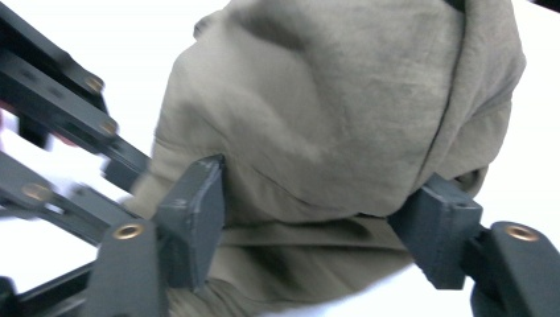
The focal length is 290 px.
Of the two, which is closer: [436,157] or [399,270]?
[436,157]

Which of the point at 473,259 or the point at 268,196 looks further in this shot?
the point at 268,196

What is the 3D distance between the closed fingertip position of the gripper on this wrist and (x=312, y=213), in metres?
0.021

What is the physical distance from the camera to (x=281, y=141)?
0.285 ft

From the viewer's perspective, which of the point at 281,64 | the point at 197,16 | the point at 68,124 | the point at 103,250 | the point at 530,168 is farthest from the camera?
the point at 197,16

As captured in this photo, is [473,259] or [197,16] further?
[197,16]

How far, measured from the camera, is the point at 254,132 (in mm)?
90

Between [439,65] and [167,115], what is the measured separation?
0.092 m

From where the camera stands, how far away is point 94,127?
140mm

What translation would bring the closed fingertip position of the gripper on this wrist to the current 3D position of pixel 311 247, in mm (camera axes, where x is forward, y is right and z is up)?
(6, 4, -28)

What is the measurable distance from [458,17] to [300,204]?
0.218 feet

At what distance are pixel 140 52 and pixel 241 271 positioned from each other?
0.222 meters

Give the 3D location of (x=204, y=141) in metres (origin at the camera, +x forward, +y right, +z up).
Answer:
(0.105, -0.027, 0.006)

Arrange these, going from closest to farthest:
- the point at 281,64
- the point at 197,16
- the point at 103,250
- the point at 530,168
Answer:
the point at 103,250
the point at 281,64
the point at 530,168
the point at 197,16

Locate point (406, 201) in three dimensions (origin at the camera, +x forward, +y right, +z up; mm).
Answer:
(88, 39, -13)

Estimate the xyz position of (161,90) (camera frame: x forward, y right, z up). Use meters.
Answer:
(0.230, -0.094, 0.055)

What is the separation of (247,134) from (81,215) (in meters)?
0.081

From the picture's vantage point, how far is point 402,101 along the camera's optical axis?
73mm

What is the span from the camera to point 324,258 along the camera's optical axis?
12.0 centimetres

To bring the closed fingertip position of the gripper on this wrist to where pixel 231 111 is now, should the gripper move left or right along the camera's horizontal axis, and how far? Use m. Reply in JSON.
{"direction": "left", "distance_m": 0.024}

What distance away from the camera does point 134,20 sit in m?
0.281

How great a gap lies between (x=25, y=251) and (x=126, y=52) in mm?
175

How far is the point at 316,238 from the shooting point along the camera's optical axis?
0.350ft

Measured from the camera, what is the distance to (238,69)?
0.096 metres

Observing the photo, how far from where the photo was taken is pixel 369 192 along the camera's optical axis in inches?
3.18

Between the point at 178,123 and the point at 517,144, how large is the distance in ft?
0.794

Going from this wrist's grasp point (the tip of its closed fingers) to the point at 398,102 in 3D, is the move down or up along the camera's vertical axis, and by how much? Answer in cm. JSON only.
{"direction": "up", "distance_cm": 2.3}
